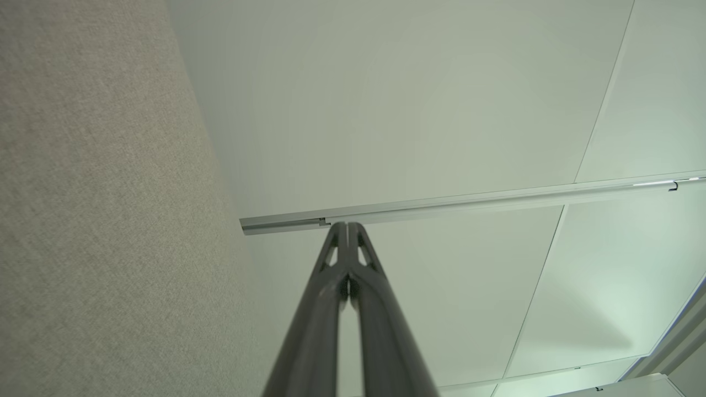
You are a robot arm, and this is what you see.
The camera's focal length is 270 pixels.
Q1. please estimate depth for pixel (109, 176)
Use a full sentence.
A1. The camera sees pixel (109, 176) at a depth of 18.6 centimeters.

Q2. From the camera's point of view, is pixel (551, 358) more than 310 centimeters away? Answer yes or no.
A2. no

Q3. depth of pixel (490, 218)
Use a full sentence.
A3. In camera coordinates, pixel (490, 218) has a depth of 84.6 centimeters.

Q4. Give the depth of pixel (457, 368) relative to the camera. Use a full sentence.
A4. By my estimate, pixel (457, 368) is 128.7 centimeters from the camera.

